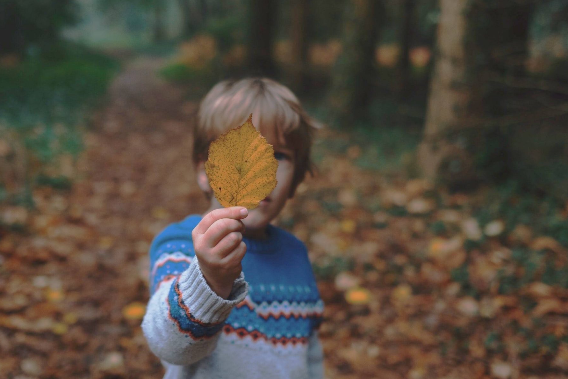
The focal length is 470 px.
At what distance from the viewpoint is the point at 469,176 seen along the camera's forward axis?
427 centimetres

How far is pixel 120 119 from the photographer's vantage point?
8855mm

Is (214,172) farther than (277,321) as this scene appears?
No

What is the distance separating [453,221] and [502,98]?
4.06 feet

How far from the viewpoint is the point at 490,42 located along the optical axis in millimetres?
4043

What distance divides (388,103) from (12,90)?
21.9 ft

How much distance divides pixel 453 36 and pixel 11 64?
9.29 meters

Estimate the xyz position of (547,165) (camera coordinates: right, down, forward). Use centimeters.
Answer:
(239, -22, 454)

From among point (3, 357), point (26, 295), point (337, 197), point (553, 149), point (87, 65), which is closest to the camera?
point (3, 357)

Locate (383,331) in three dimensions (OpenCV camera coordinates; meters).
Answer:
(0.59, 0.86, 2.94)

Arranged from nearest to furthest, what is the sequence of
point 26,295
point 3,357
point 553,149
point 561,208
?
point 3,357
point 26,295
point 561,208
point 553,149

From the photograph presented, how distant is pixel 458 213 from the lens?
3964 mm

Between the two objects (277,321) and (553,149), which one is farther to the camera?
(553,149)

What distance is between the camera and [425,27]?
37.4 feet

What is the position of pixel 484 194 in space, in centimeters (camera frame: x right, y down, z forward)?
(169, 4, 417)

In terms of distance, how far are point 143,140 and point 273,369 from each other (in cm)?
667

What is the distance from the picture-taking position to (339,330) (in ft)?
9.70

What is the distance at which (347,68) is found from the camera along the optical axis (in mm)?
6767

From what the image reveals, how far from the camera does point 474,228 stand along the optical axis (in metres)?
3.67

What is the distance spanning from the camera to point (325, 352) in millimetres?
2747

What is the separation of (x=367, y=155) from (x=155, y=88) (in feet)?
30.1

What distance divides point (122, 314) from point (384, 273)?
5.94ft

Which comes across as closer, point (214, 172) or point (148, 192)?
point (214, 172)
